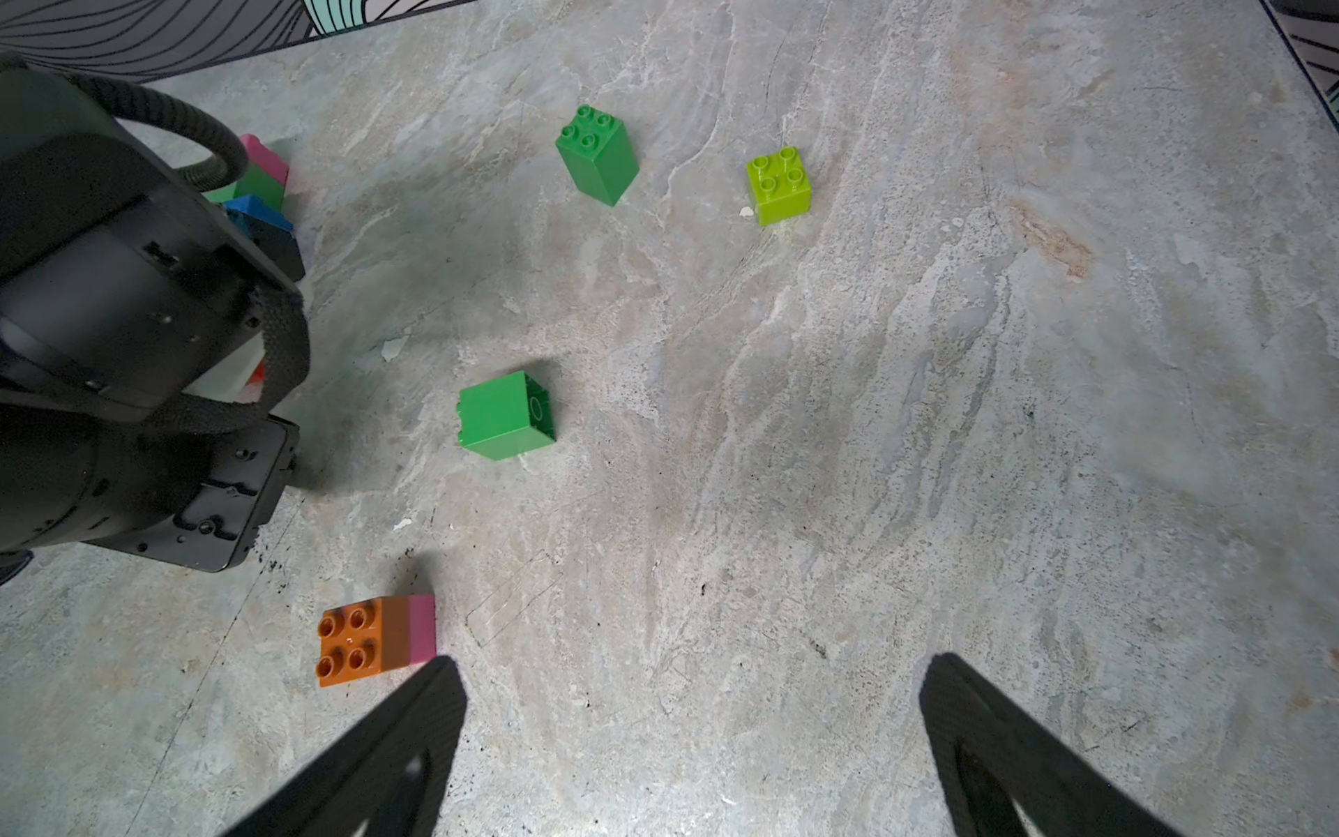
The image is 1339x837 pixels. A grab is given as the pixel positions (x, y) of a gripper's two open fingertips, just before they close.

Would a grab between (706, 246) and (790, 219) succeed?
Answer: No

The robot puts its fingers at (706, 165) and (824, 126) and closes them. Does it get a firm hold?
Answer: No

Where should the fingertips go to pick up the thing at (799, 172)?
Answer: [[736, 206], [819, 179]]

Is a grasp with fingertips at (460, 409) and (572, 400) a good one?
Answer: Yes

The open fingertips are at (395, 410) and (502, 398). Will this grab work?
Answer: No

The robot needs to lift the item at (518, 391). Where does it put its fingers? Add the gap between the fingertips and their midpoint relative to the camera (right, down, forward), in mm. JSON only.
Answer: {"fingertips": [[454, 427], [575, 401]], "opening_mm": 76, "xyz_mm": [-100, 0, 279]}

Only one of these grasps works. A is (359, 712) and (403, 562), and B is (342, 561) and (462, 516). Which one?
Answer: A

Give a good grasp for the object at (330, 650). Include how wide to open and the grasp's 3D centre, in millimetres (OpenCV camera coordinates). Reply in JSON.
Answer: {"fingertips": [[375, 578], [416, 696]], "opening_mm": 63, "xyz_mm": [-150, 108, 245]}

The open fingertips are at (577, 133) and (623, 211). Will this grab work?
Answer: Yes

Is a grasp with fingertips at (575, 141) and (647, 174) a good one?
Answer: Yes

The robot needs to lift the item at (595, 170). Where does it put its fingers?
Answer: [[554, 210], [661, 137]]

